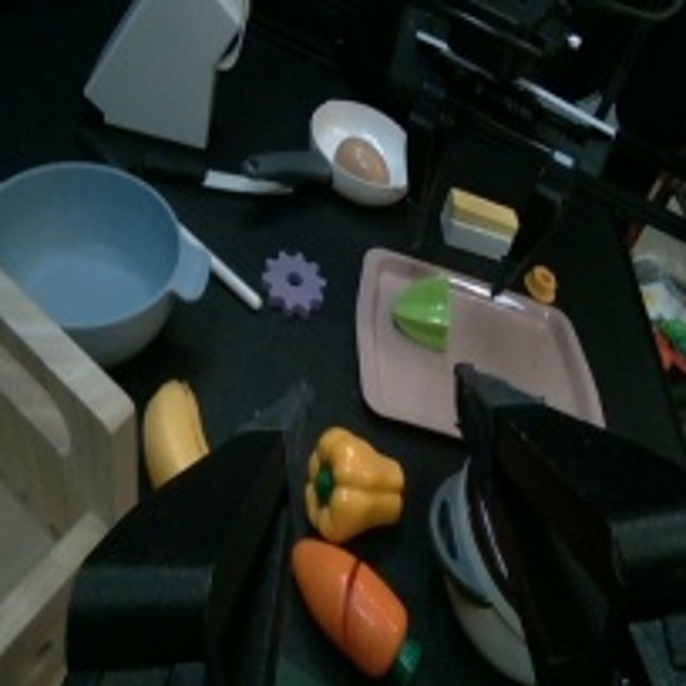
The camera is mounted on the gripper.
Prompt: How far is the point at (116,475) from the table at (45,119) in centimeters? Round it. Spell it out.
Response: thirty-five centimetres

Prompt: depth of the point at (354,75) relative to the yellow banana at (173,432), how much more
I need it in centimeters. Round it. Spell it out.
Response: thirty-three centimetres

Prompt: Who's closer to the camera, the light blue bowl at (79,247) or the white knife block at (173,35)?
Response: the light blue bowl

